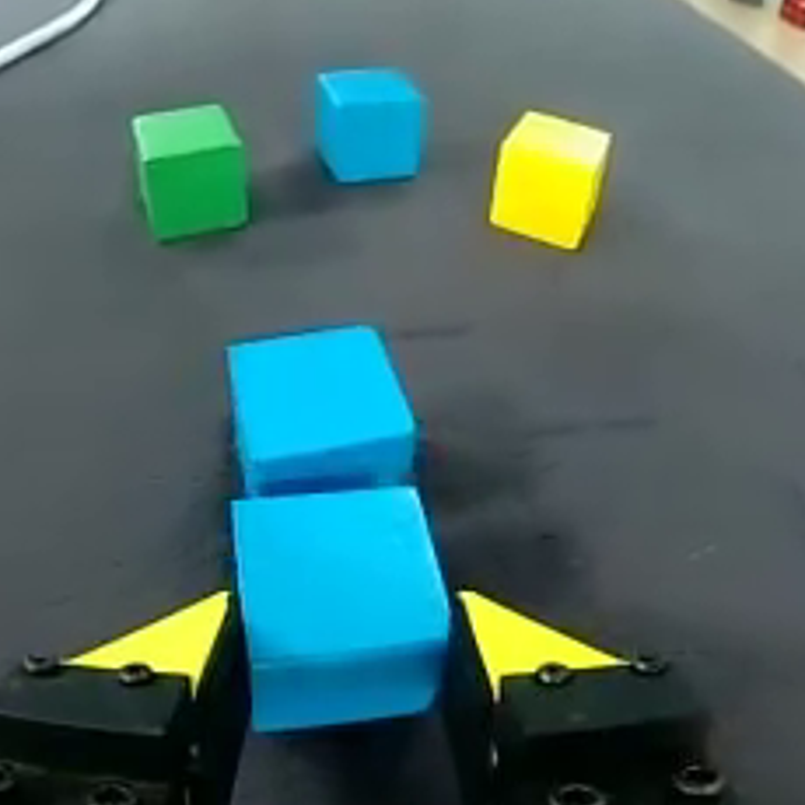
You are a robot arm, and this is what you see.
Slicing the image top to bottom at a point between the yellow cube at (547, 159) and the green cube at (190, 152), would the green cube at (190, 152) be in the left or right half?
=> Left.
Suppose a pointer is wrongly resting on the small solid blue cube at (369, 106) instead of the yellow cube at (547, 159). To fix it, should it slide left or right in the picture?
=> Right.
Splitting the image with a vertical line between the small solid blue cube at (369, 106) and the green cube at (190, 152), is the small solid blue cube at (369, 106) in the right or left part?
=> Right.
